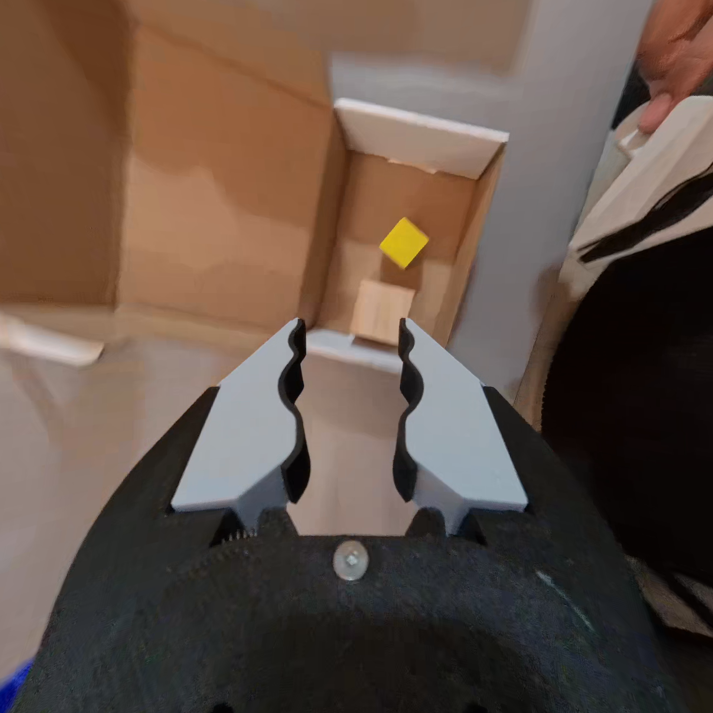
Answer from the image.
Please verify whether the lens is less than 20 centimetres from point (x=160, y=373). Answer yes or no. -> no
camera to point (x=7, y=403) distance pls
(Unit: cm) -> 31.0
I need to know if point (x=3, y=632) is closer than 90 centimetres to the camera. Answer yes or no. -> yes
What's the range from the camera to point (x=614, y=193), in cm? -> 14.1
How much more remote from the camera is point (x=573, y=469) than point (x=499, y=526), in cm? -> 24.5
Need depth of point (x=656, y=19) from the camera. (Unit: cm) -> 12.7
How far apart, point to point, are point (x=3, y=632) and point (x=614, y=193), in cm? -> 73.5
